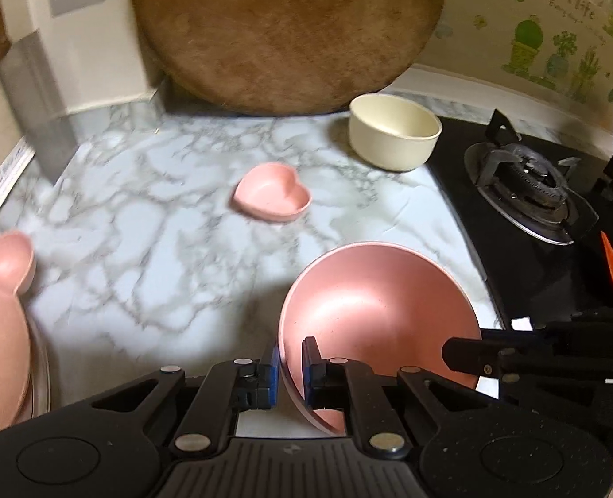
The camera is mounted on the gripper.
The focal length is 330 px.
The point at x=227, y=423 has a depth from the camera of 0.066 m.
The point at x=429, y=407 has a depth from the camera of 0.070 m.
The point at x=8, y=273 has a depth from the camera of 0.191 m.
